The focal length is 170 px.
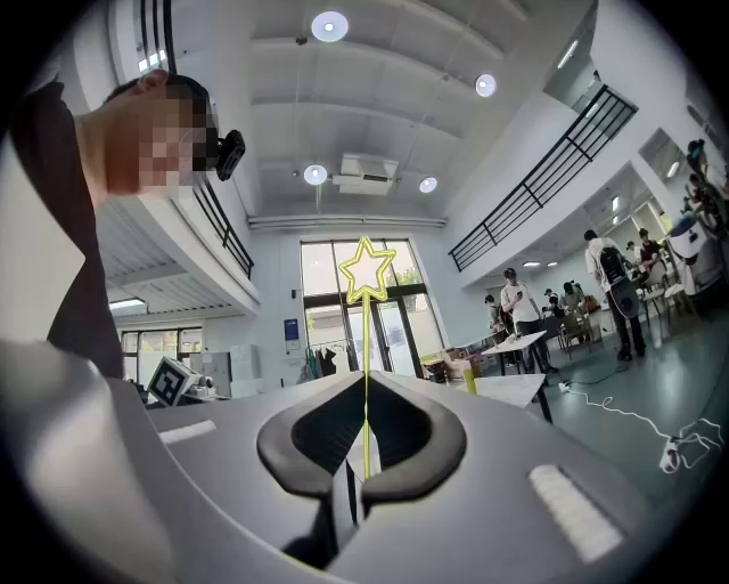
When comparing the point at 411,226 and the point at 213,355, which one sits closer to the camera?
the point at 213,355

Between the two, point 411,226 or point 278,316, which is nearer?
point 278,316

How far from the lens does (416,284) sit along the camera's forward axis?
509.0 cm

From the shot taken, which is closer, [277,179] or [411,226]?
[277,179]

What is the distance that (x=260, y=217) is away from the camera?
387.2 centimetres

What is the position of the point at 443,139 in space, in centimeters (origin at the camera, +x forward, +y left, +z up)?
(384.1, -224.9, 433.5)

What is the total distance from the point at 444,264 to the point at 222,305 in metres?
6.299

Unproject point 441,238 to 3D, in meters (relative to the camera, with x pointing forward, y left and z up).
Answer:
(5.820, -2.711, 1.788)

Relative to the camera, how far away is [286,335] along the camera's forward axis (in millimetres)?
3432

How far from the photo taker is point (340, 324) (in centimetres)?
409.5

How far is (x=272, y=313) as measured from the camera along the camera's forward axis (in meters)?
3.548

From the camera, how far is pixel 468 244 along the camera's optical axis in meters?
4.660

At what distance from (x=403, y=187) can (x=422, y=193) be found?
833mm

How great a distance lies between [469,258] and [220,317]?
6900 mm

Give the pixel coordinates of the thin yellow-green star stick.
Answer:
(366, 343)

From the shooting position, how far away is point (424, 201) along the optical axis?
19.772 feet

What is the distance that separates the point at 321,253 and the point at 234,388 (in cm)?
382.9

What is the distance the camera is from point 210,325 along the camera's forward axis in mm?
3025
